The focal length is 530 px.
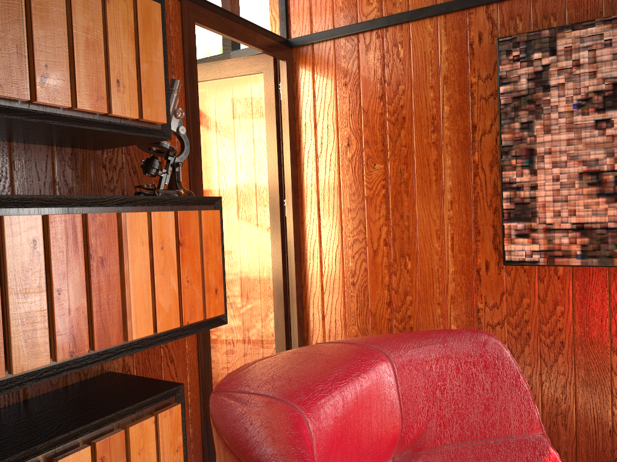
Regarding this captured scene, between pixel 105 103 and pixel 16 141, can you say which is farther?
pixel 16 141

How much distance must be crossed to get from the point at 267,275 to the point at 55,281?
1.53 m

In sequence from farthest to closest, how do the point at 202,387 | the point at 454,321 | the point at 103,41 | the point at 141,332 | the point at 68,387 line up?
the point at 454,321, the point at 202,387, the point at 68,387, the point at 141,332, the point at 103,41

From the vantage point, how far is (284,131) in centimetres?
254

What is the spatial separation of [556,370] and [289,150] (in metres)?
1.46

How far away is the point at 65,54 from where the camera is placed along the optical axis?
3.76 ft

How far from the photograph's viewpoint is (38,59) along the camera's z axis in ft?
3.59

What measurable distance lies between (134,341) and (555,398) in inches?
62.8

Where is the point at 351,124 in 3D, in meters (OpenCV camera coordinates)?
(0.19, -0.48, 2.41)

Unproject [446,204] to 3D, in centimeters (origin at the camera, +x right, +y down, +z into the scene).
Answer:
(57, -11, 221)

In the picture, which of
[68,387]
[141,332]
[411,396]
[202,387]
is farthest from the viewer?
[202,387]

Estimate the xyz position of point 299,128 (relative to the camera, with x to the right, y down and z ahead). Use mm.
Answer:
(-45, -490, 2551)

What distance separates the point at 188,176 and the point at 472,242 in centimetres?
115

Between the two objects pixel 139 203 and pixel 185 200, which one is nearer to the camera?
pixel 139 203

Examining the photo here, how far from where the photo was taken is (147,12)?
1.35 metres

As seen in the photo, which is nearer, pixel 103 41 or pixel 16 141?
pixel 103 41

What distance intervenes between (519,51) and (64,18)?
1563 millimetres

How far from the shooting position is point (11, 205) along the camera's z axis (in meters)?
1.07

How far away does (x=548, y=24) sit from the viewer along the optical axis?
1.99 m

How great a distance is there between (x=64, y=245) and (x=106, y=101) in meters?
0.35

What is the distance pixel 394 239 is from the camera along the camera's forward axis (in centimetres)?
234

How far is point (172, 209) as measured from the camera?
145 cm

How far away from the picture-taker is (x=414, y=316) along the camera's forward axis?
7.58 ft
